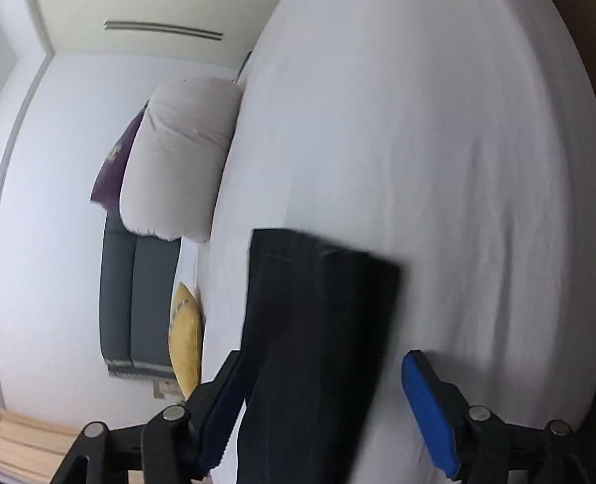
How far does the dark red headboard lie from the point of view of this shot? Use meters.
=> Not found.
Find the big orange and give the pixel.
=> No big orange in this image.
